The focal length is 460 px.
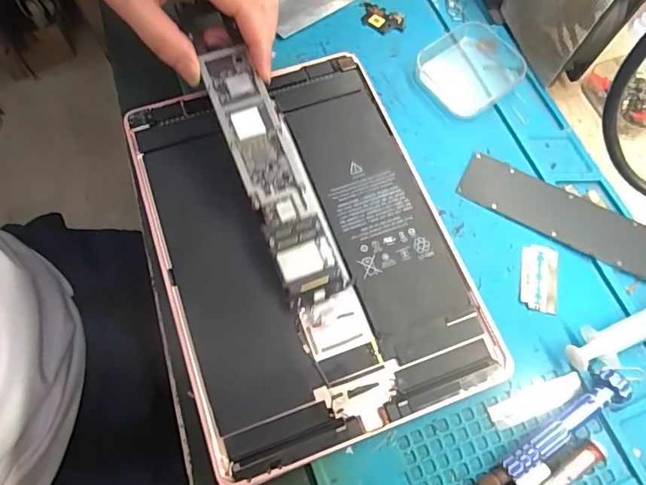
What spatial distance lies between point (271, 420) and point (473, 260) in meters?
0.156

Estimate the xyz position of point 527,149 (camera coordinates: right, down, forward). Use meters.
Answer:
(0.143, -0.065, 0.325)

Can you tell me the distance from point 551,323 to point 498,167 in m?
0.108

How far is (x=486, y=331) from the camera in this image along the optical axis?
27.5cm

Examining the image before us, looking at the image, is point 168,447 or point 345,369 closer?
point 345,369

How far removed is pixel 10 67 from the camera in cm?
121.7

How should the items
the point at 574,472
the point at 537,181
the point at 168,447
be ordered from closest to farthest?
the point at 574,472 → the point at 537,181 → the point at 168,447

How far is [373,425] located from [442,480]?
46 millimetres

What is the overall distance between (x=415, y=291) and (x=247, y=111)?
15.4cm

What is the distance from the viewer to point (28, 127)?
1220 mm

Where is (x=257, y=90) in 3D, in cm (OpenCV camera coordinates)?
(-4.3, -9.8, 29.9)

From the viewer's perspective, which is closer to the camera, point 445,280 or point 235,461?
point 235,461

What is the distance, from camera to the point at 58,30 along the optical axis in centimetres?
122.2

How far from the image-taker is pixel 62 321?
409 mm

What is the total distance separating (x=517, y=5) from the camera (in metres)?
0.342

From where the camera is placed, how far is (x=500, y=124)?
33.0cm

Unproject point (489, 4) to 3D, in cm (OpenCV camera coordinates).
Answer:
(13.0, -18.6, 36.2)

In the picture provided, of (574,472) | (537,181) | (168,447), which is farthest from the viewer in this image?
(168,447)

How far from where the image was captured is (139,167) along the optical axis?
0.309m

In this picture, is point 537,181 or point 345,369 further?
point 537,181

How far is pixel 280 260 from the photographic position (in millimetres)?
274

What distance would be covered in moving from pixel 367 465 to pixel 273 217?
14.9cm

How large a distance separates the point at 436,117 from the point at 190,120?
0.571ft
